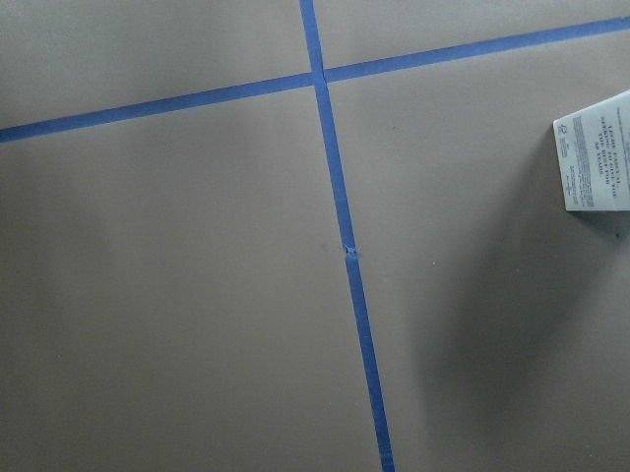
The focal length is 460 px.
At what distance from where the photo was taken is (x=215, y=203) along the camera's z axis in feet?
1.154

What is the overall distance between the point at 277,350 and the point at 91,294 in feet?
0.496

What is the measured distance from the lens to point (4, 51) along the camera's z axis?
0.344m

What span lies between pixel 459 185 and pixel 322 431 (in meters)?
0.221

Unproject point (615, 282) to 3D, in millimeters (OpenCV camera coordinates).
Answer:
(236, 35, 357)

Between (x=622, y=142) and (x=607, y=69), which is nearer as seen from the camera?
(x=622, y=142)

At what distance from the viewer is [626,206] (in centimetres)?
28.4

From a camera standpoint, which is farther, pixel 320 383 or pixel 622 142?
pixel 320 383

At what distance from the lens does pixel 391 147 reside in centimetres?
35.0

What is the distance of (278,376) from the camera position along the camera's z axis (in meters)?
0.360

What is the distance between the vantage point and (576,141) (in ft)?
1.059

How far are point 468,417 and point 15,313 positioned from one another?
366 millimetres

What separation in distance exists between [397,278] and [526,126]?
0.153 m

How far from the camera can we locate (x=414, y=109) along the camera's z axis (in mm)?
348

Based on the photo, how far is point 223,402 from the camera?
0.361 m

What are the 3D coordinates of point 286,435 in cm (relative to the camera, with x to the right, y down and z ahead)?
(-2.2, 15.7, 36.3)

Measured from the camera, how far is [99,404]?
14.20 inches

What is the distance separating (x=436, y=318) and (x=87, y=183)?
290 millimetres

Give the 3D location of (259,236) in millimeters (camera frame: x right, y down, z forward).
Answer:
(-43, -1, 354)

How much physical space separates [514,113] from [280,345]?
25.4 centimetres
